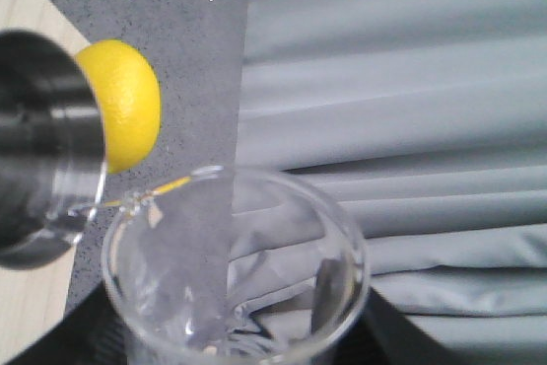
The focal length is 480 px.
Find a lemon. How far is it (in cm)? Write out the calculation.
Position in the image: (120, 76)
Edges: (107, 40), (142, 158)
Size in pixels = √((142 − 107)² + (158 − 40)²) = 123 px
True size ≈ 7.6 cm
Distance from the camera = focal length × true size ÷ size in pixels = 480 × 7.6 ÷ 123 = 29.7 cm
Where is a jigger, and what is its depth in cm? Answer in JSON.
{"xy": [11, 140], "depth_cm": 10.5}
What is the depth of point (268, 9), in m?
0.777
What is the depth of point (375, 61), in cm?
71.3
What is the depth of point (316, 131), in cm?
66.0
